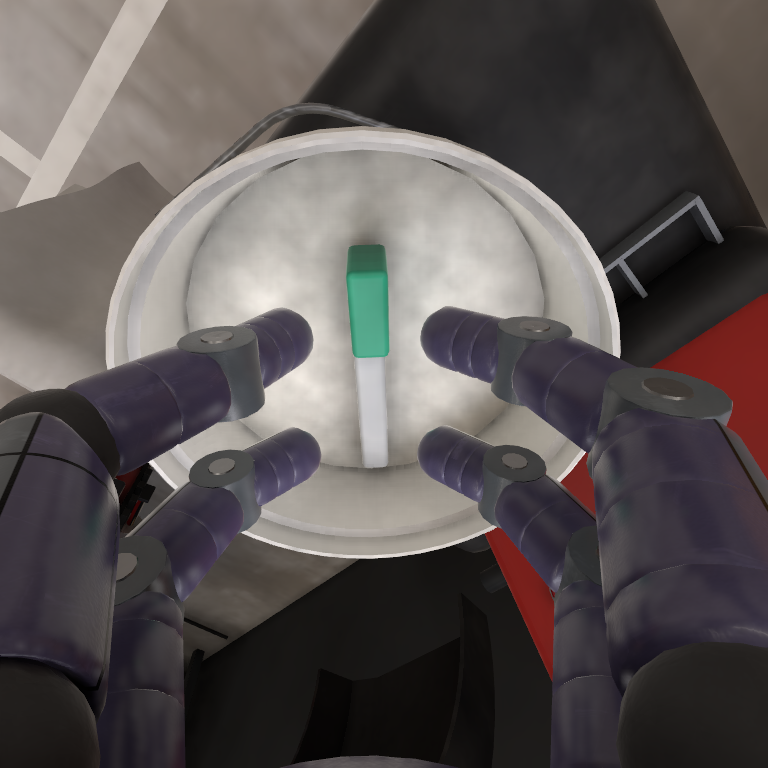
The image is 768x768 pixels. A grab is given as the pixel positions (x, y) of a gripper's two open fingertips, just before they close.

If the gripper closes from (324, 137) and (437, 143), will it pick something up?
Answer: No

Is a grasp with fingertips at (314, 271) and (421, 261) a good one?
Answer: Yes

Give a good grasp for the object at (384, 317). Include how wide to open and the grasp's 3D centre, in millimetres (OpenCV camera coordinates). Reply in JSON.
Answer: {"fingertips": [[329, 288], [407, 285]], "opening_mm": 39, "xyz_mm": [-8, -48, 222]}

